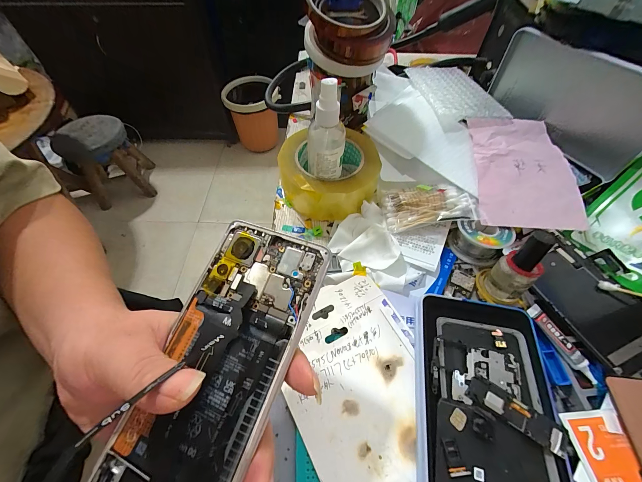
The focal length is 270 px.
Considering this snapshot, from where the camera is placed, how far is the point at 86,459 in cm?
23.9

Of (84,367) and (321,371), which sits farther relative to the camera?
(321,371)

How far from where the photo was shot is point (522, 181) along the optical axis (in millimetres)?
297

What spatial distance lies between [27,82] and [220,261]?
1.20 metres

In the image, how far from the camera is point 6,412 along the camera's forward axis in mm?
210

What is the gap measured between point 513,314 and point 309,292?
0.654 feet

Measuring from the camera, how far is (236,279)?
166mm

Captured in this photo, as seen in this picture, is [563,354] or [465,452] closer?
[465,452]

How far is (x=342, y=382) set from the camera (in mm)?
219

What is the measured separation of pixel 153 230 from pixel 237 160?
0.59 metres

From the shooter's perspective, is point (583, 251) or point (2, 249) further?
point (583, 251)

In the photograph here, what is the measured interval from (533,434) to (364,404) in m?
0.12

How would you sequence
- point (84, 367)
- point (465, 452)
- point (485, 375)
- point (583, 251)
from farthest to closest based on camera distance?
point (583, 251)
point (485, 375)
point (465, 452)
point (84, 367)

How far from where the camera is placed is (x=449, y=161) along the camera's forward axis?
32.6 centimetres

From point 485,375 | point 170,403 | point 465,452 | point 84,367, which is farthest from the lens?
point 485,375

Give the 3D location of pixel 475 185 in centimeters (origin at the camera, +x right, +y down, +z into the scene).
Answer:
(17.1, -6.2, 30.3)

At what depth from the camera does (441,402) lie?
20.4cm

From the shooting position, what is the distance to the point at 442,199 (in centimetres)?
29.7

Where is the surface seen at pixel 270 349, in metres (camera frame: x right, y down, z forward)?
(-0.027, 0.058, 0.146)

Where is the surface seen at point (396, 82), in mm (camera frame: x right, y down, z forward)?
(128, -269, 464)

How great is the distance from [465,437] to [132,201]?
1569mm

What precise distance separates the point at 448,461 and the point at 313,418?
9.6cm

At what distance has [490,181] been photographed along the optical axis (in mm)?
301
